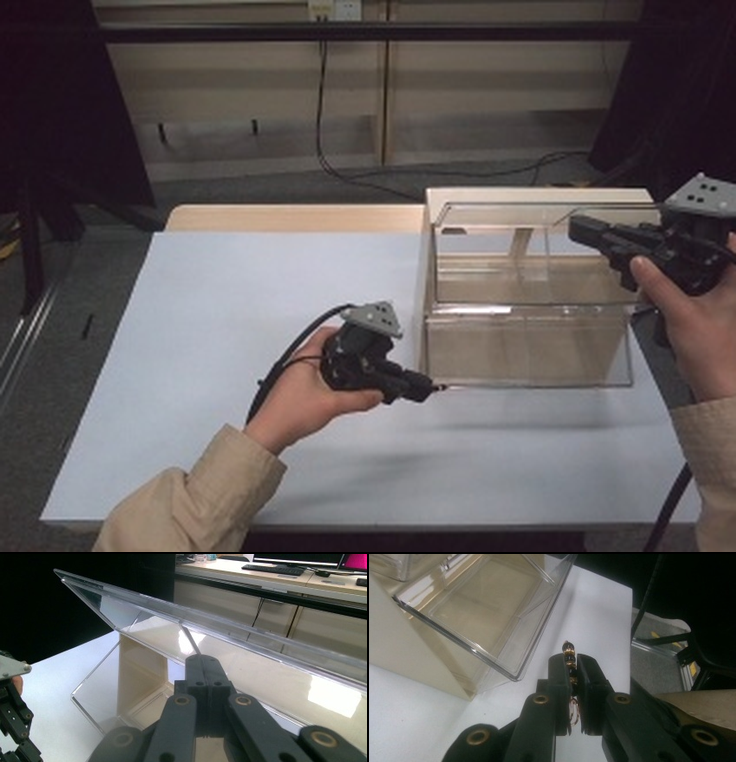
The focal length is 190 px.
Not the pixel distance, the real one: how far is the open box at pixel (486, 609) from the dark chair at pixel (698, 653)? 34.3 centimeters
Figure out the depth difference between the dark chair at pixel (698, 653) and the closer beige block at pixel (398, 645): 16.5 centimeters
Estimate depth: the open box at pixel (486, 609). 27.3 centimeters
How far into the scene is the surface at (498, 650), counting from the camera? 24.2 centimeters
